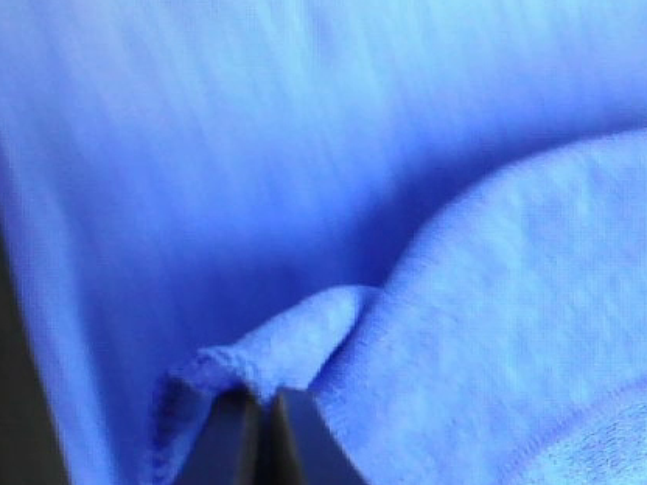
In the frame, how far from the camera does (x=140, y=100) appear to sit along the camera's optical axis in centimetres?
21.4

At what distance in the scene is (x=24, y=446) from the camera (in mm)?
201

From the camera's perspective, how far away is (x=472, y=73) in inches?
10.12

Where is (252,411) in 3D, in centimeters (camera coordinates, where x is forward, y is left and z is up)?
(10.7, 1.0, -2.4)

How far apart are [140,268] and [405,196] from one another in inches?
3.39

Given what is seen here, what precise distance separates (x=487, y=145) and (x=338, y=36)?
0.199ft

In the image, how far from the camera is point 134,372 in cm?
21.1

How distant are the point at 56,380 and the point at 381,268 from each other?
102 millimetres

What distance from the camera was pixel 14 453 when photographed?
200 millimetres

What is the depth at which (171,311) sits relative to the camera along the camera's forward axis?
216 millimetres

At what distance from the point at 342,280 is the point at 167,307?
0.055m

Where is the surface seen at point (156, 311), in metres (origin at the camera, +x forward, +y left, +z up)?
(0.214, 0.047, -0.020)

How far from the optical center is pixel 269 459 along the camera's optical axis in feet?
0.335

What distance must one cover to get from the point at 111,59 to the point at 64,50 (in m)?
0.013

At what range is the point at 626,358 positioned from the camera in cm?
25.5

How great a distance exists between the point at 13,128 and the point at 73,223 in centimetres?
3.0

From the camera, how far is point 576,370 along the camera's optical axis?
0.248 meters

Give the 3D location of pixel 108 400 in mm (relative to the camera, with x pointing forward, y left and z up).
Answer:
(208, 59, -44)
